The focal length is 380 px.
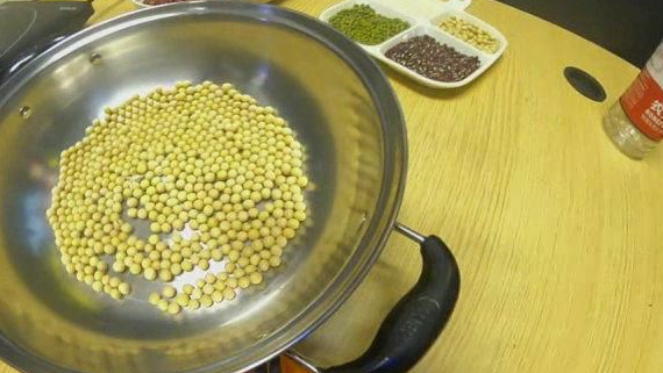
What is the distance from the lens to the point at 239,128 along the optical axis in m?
0.217

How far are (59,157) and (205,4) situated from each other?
152 millimetres

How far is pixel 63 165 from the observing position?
19.4cm

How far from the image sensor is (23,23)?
0.902 ft

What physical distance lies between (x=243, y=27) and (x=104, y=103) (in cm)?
11.2

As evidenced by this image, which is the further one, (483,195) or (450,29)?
(450,29)

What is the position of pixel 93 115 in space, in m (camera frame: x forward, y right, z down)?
(0.212, -0.159, -0.058)

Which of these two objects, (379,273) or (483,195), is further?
(483,195)

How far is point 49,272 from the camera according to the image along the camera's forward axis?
15.5 cm

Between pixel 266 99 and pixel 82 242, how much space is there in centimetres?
14.8

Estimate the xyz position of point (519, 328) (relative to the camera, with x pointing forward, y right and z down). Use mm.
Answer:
(182, 112, 89)

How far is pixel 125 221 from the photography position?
0.597 feet

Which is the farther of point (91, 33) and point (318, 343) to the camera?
point (91, 33)

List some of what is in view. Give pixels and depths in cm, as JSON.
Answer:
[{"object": "steel pot", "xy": [0, 245], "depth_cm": 14.6}, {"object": "wooden table", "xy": [549, 245], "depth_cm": 21.4}]

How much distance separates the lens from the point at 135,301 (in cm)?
15.9

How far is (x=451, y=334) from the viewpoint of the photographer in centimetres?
18.0

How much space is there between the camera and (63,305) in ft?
0.468

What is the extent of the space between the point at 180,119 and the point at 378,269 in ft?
0.523
